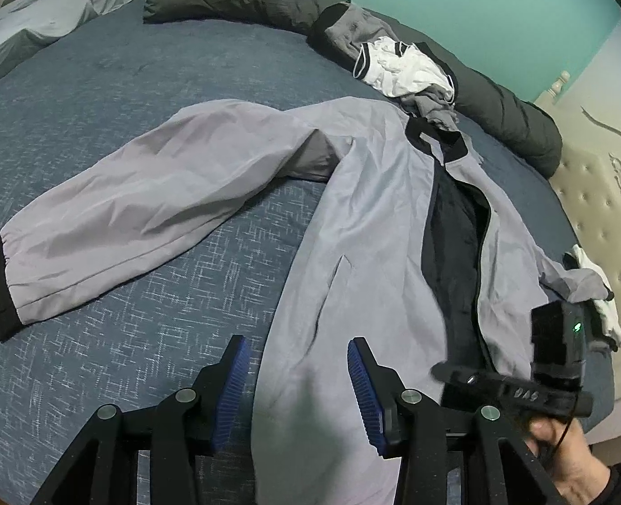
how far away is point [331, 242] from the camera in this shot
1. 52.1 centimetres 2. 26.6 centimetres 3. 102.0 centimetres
2

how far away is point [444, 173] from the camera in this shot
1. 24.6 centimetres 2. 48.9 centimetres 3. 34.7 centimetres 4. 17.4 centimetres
2

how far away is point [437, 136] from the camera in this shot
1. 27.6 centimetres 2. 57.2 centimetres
2

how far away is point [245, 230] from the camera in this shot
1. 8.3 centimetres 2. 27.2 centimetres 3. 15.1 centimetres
2

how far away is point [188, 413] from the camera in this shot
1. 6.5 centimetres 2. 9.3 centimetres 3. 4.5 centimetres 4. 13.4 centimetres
1

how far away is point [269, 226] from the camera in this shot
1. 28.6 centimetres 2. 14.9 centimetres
1

